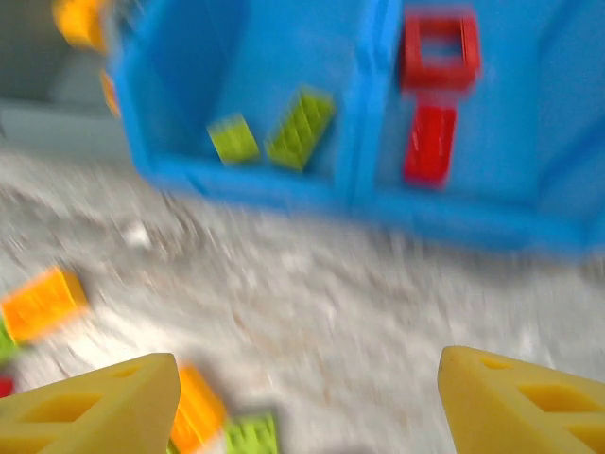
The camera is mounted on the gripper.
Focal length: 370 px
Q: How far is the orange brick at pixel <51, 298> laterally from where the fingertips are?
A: Left: 18.4 cm.
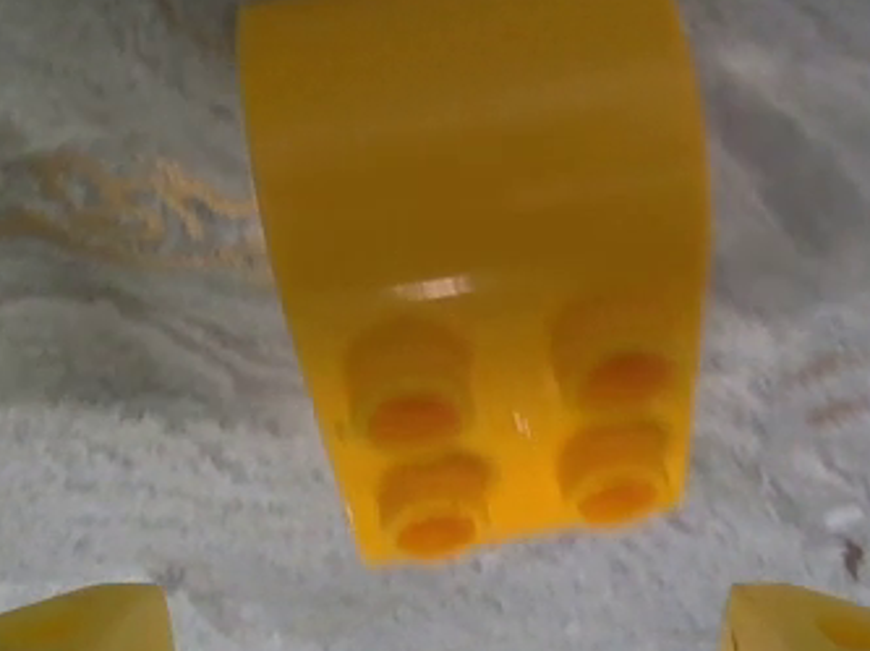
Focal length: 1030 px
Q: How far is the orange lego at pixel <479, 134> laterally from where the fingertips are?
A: Right: 0.2 cm.
